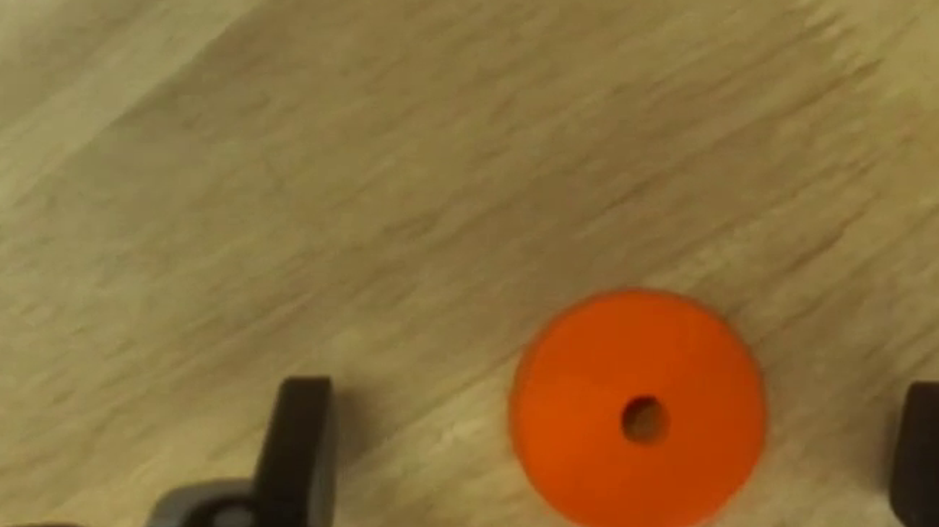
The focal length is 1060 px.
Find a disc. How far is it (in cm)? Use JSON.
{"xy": [585, 420], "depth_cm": 15.4}
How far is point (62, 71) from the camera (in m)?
0.163
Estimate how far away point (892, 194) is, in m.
0.162
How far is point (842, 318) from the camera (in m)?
0.163
